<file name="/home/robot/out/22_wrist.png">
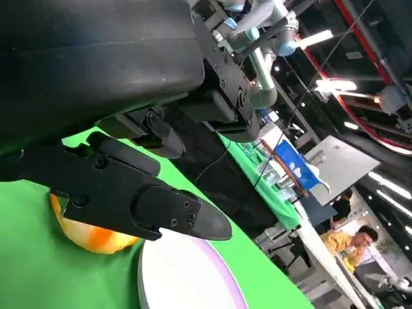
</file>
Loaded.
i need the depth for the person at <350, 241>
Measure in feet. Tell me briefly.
8.5 ft, roughly.
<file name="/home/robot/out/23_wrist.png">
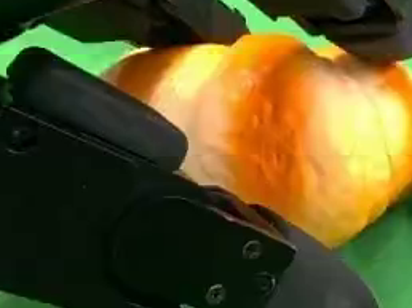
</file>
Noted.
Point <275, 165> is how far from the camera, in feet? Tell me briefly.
0.4 ft or so.
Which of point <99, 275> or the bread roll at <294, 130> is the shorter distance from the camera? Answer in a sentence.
Point <99, 275> is closest.
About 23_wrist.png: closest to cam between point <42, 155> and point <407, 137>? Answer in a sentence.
Pretty sure it's point <42, 155>.
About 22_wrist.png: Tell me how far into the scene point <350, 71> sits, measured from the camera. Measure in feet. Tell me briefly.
Somewhere near 16.7 ft.
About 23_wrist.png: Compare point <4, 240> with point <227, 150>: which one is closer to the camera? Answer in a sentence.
Point <4, 240> is the nearer one.
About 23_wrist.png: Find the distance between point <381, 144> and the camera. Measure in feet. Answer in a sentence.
Point <381, 144> sits about 0.5 ft away.
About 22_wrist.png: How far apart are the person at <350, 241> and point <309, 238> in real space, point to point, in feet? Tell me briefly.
5.7 ft
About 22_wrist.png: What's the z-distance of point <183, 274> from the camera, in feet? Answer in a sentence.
The camera is 1.1 ft from point <183, 274>.
